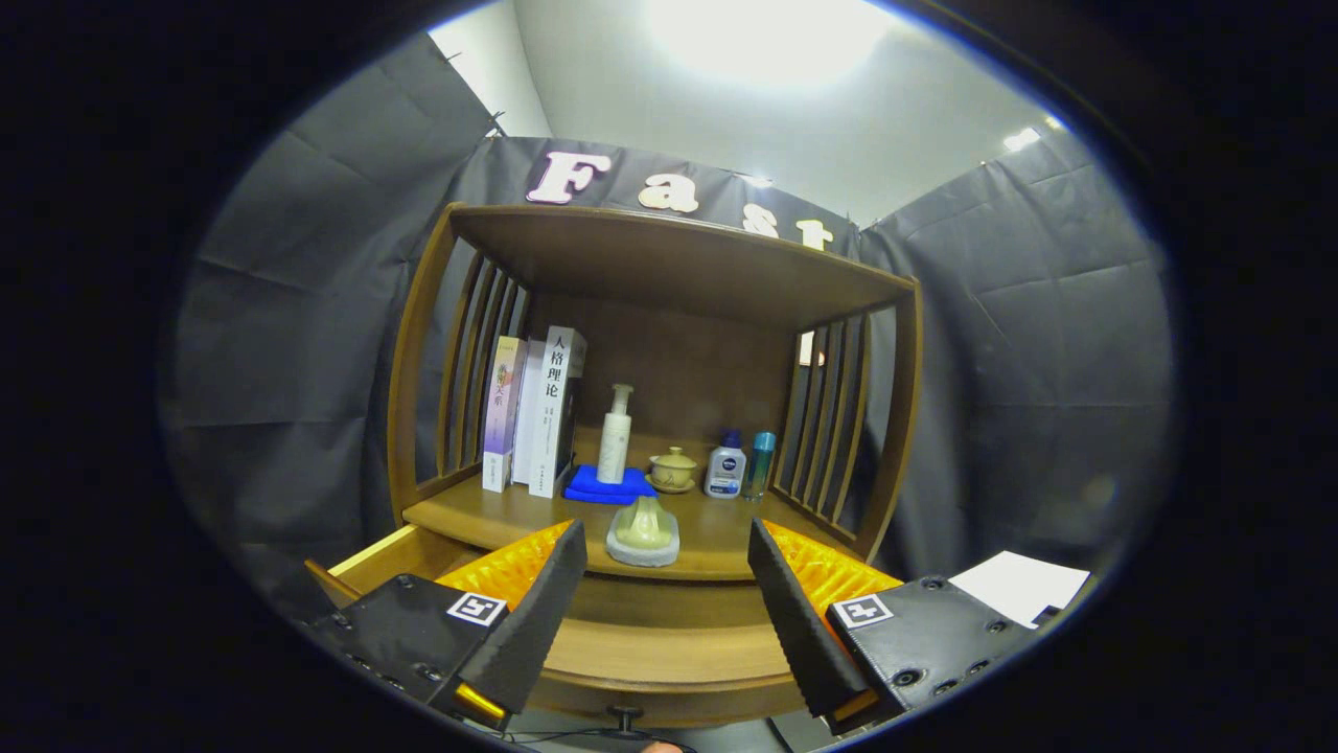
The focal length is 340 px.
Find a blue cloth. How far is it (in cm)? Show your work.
Location: (587, 489)
Edge pixels: (570, 483), (653, 487)
Apparent size = √((653 − 570)² + (487 − 483)²) = 83 px
True size ≈ 12.1 cm
Depth = focal length × true size ÷ apparent size = 340 × 12.1 ÷ 83 = 49.6 cm
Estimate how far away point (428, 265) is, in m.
0.261
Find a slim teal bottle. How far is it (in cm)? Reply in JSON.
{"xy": [764, 442], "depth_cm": 55.5}
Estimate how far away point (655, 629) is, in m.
0.300
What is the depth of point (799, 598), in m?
0.079
